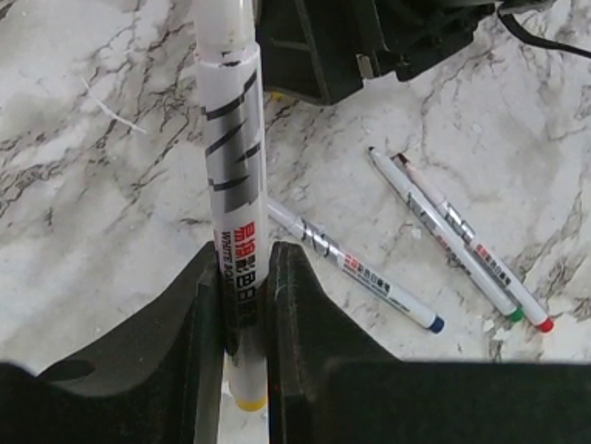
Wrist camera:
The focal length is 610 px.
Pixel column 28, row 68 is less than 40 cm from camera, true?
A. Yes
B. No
A. Yes
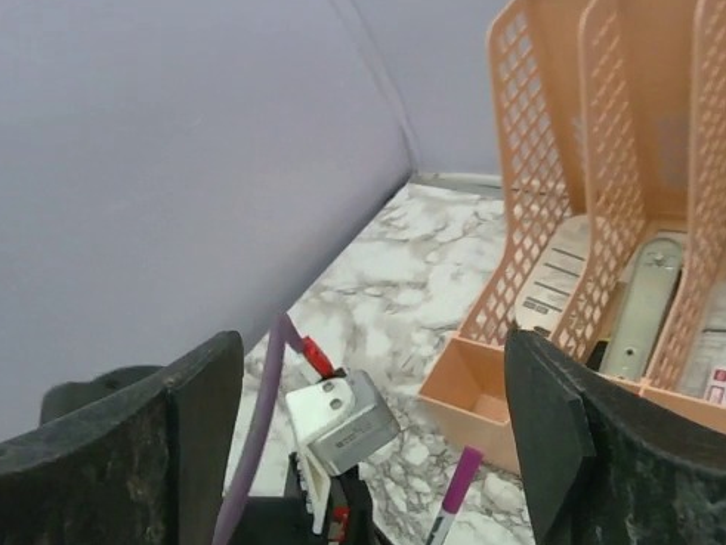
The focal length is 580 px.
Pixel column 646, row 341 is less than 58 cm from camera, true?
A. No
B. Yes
B. Yes
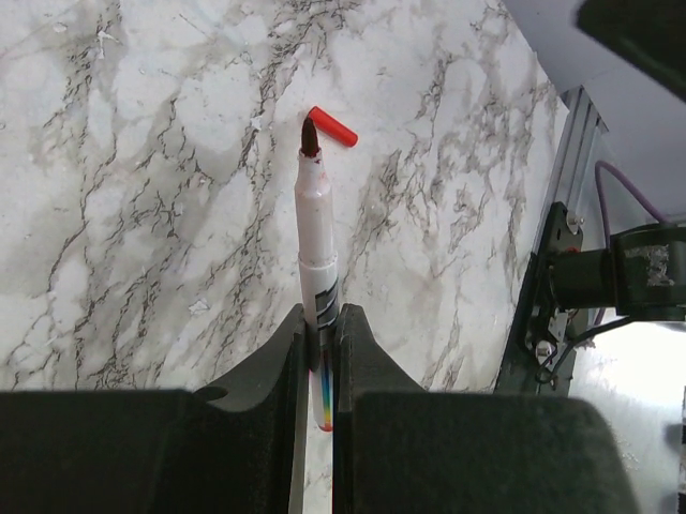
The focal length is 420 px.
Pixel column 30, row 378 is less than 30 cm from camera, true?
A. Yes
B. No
A. Yes
